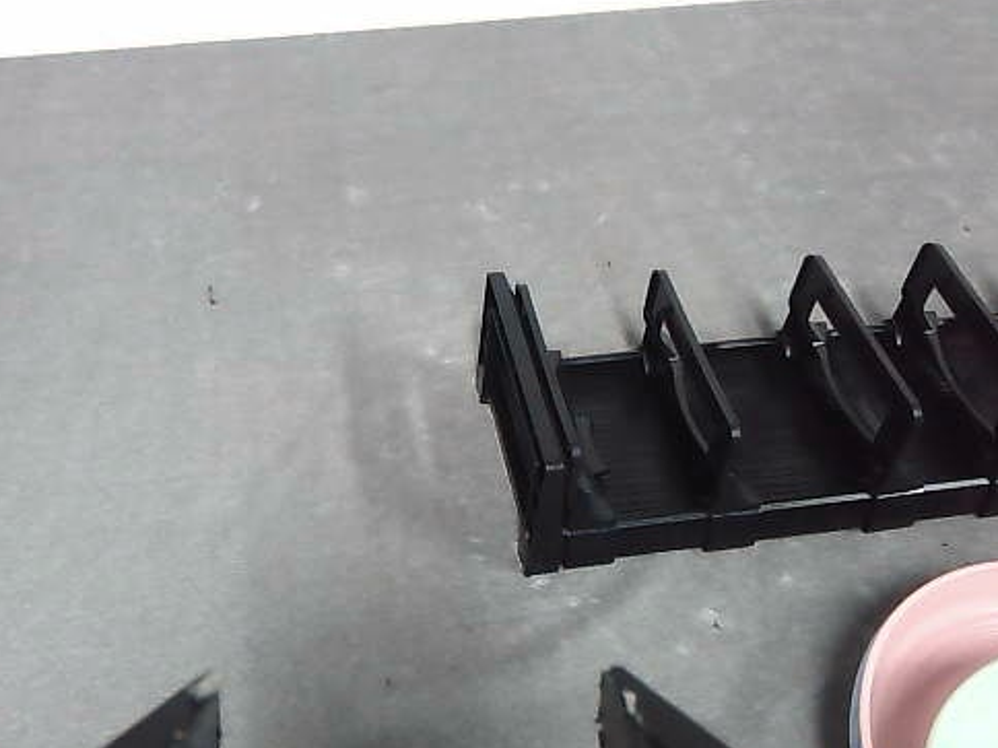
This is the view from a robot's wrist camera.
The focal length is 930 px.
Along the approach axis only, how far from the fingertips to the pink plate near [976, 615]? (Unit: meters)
0.241 m
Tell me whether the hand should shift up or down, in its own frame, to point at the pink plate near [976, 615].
Down
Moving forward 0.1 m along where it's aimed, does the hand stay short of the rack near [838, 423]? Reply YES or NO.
YES
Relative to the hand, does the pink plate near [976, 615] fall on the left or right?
Right
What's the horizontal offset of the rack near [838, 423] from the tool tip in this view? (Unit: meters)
Right: 0.203 m
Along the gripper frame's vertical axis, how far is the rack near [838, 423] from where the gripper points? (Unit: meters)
Down: 0.062 m
